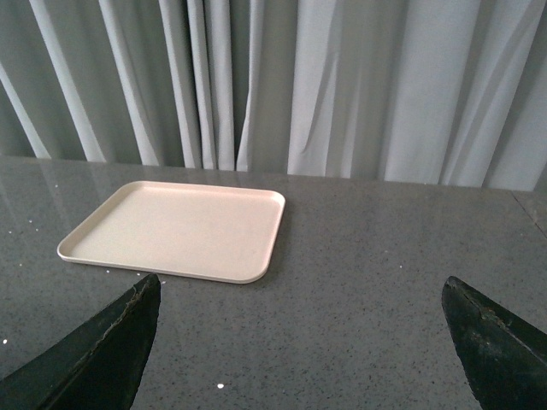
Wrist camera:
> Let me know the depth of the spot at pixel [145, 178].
About 69.0 centimeters
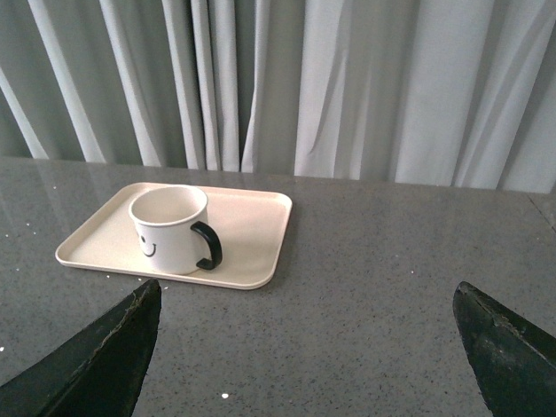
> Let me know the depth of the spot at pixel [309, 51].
About 55.0 centimeters
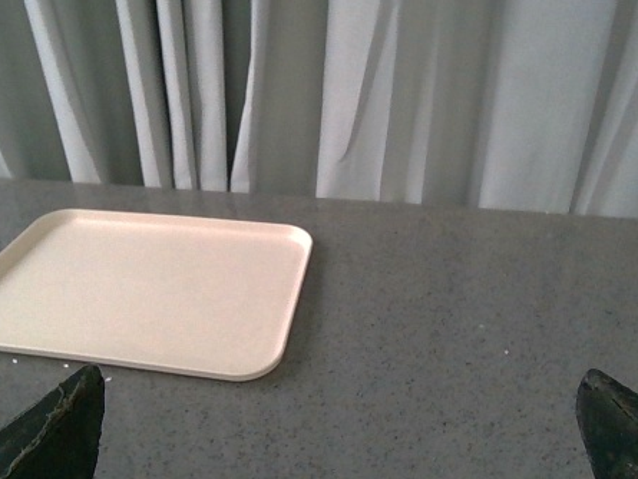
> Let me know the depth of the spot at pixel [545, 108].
About 59.3 centimeters
